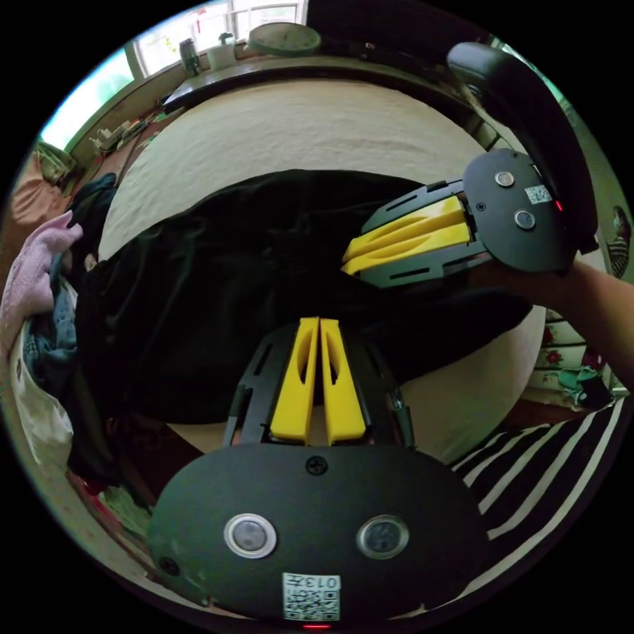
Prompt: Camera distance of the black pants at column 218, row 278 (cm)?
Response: 20.5cm

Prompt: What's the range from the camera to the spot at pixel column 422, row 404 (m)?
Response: 0.222m

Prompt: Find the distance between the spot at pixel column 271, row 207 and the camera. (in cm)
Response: 21.4cm

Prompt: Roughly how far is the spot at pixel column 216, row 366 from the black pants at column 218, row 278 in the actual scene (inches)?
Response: 4.2in

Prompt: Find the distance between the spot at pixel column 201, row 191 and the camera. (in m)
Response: 0.224m

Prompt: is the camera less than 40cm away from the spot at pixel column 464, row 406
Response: yep

